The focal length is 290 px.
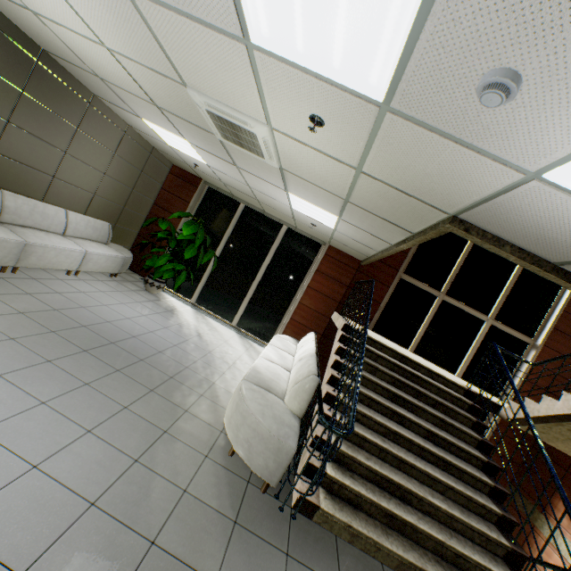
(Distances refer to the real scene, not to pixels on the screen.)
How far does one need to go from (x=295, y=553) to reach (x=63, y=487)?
1900 millimetres

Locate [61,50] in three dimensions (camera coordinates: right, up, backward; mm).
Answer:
(-3038, 3183, -3865)

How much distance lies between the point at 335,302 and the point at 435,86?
6.49m

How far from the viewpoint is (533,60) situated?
115 centimetres

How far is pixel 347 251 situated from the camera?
7.36 metres

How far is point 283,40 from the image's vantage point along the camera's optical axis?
1.72m

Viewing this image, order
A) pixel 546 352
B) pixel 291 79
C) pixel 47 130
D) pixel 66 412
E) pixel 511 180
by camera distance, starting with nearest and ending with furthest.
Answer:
pixel 511 180 → pixel 291 79 → pixel 66 412 → pixel 47 130 → pixel 546 352

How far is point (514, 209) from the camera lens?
7.05ft

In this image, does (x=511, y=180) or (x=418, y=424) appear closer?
(x=511, y=180)

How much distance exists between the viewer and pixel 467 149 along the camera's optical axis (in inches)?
71.1

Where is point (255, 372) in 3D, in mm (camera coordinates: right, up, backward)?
(-423, -1232, -4043)

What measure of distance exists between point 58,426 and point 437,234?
13.3ft

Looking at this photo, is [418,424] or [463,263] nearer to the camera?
[418,424]

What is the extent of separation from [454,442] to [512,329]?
5065 millimetres

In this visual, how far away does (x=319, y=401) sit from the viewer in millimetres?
3146

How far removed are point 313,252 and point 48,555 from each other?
23.5 feet

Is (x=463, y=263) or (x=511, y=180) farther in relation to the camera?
(x=463, y=263)

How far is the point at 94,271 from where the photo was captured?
6605 millimetres

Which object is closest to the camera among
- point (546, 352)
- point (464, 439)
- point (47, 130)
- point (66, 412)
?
point (66, 412)

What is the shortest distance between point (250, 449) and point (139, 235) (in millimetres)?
7321

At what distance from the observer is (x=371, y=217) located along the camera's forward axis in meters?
3.94

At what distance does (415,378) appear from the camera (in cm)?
500

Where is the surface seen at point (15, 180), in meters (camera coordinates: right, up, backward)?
(-4.48, 1.74, -4.73)
